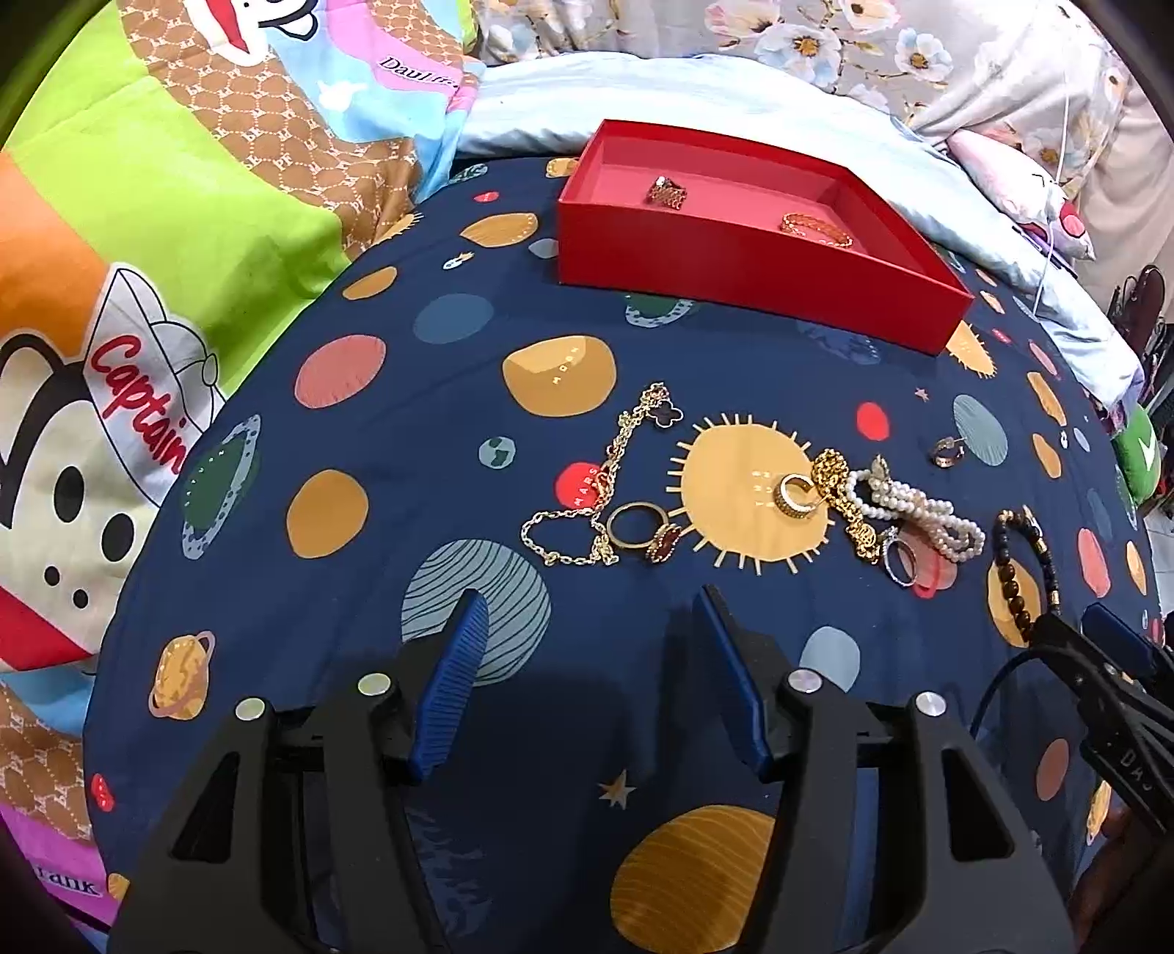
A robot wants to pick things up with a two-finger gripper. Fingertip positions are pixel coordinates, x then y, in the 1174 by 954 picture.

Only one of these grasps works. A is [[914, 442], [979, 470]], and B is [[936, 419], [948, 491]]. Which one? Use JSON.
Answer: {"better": "B", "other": "slips"}

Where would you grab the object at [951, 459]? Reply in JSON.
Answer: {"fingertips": [[941, 433], [952, 478]]}

